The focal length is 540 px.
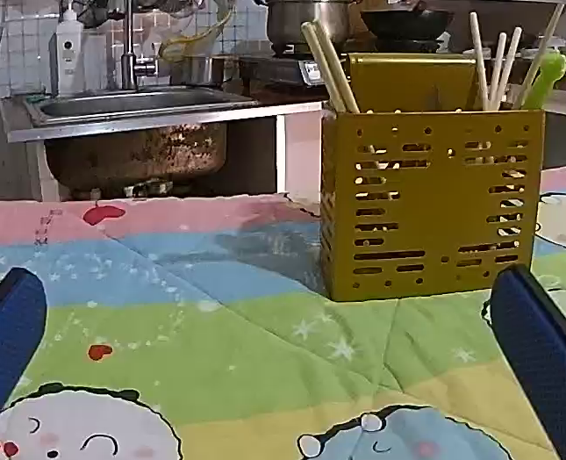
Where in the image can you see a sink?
(135, 106)

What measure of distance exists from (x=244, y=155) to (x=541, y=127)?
106.6 cm

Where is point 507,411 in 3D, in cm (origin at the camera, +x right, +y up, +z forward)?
(11.1, -9.6, 24.8)

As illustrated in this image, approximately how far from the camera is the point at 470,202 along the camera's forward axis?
1.171 ft

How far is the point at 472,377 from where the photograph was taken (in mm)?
277

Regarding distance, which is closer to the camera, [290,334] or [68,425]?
[68,425]

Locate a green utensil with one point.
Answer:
[545, 78]

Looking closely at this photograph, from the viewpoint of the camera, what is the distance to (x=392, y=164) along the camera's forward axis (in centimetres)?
34.6

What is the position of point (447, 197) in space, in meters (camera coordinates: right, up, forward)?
(0.111, 0.019, 0.354)

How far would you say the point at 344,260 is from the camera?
1.198ft

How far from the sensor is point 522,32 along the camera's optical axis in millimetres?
2099

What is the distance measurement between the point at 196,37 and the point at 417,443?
158.0cm

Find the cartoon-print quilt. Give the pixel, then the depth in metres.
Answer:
(175, 352), 0.308 metres

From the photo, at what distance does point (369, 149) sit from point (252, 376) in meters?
0.158

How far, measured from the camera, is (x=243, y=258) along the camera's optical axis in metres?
0.423

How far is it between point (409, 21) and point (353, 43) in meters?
0.241

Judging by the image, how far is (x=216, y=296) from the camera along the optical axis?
0.370 meters

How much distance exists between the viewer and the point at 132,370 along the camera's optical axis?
0.948 ft

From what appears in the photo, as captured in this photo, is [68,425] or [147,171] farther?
[147,171]

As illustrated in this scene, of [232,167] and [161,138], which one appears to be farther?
[232,167]

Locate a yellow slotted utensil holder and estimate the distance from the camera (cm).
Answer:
(432, 202), 35.5 cm
